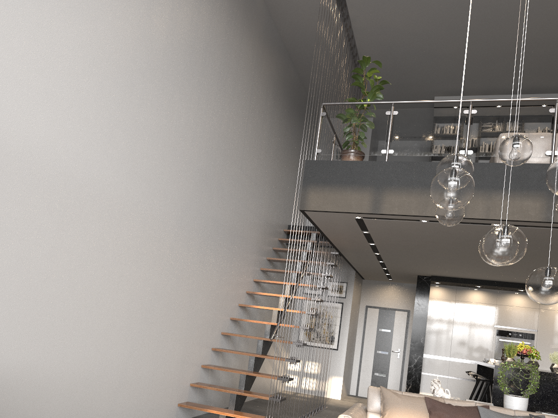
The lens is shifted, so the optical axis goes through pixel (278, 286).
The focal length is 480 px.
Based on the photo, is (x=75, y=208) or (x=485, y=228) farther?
(x=485, y=228)

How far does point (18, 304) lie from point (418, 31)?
22.2 ft

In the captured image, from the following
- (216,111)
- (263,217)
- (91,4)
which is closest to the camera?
(91,4)

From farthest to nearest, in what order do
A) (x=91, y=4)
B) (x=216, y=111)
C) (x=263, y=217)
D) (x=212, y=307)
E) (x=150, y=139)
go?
1. (x=263, y=217)
2. (x=212, y=307)
3. (x=216, y=111)
4. (x=150, y=139)
5. (x=91, y=4)

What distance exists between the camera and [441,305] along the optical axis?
943 cm

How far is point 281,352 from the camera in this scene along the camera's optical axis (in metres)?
9.53

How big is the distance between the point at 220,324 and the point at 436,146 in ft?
11.6

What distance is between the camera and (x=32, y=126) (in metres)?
3.31

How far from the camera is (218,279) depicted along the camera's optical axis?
21.0ft

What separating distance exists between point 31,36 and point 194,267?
9.76ft

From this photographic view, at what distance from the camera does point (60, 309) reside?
372 cm

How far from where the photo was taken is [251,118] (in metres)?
6.93

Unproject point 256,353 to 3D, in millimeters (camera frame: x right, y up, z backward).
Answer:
(-299, -907, -6453)

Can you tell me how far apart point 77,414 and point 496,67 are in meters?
8.00

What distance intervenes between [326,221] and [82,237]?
9.93 feet

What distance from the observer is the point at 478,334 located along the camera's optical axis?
9.16 m

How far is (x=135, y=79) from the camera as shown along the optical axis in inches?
170

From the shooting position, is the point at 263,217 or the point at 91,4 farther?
the point at 263,217

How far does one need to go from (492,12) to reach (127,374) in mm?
6698

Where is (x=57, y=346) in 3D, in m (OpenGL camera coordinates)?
(-1.73, -0.47, -3.73)

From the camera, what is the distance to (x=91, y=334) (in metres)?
4.09

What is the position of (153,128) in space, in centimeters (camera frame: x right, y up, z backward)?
(-123, 155, -466)

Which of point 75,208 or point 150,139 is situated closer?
point 75,208
